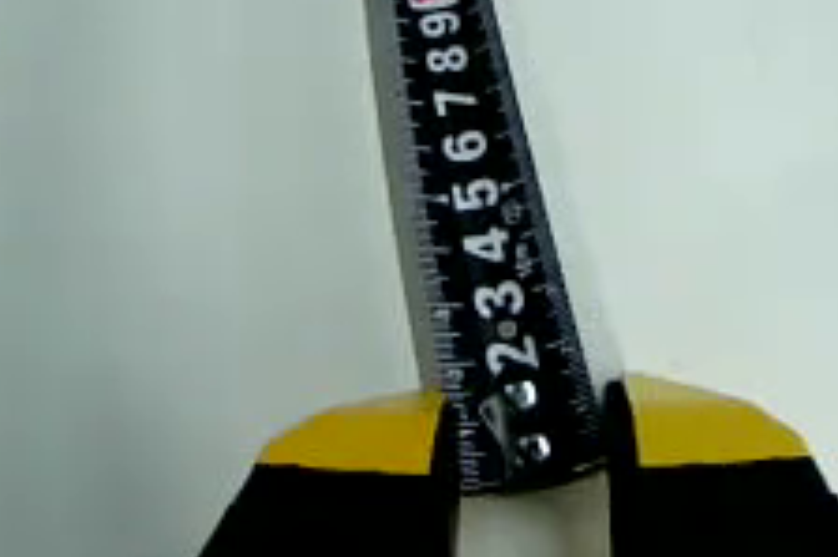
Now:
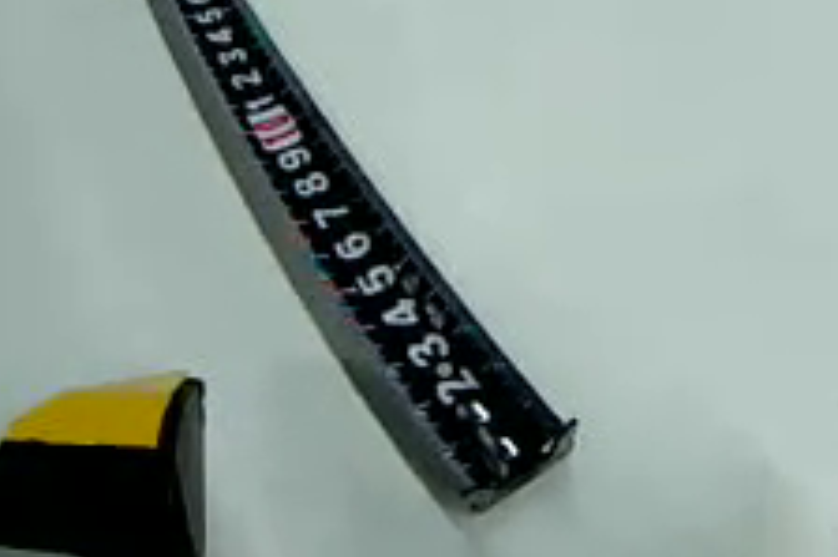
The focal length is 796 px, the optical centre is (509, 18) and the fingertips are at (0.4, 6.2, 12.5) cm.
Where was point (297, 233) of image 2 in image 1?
[406, 114]
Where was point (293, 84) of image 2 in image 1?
out of view
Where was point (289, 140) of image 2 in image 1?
[442, 0]
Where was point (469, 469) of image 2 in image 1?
[479, 458]
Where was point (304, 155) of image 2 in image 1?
[452, 22]
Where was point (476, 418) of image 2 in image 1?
[517, 401]
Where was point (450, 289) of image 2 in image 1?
[551, 236]
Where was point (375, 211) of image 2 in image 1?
[504, 112]
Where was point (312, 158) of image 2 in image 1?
[459, 29]
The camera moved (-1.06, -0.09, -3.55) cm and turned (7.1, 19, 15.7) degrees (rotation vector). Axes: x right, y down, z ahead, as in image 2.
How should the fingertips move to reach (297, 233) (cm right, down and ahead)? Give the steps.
In image 1: (406, 114)
Lens distortion: too large to triangulate
Estimated depth ≈ 16.7 cm
Right of the camera ≈ -4.7 cm
Down from the camera ≈ 4.8 cm
Offset = (right, down, depth) - fingertips = (-4.7, 4.8, 16.7) - (0.4, 6.2, 12.5) = (-5.1, -1.4, 4.2) cm
Would closing now pinch that exact spot? no
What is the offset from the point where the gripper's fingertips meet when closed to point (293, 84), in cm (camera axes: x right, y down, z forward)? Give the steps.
In image 1: out of view, so can't triangulate
Estimated depth ≈ 20.0 cm
Right of the camera ≈ -5.6 cm
Down from the camera ≈ 1.7 cm
Offset = (right, down, depth) - fingertips = (-5.6, 1.7, 20.0) - (0.4, 6.2, 12.5) = (-6.0, -4.5, 7.5) cm
Would closing now pinch that exact spot? no
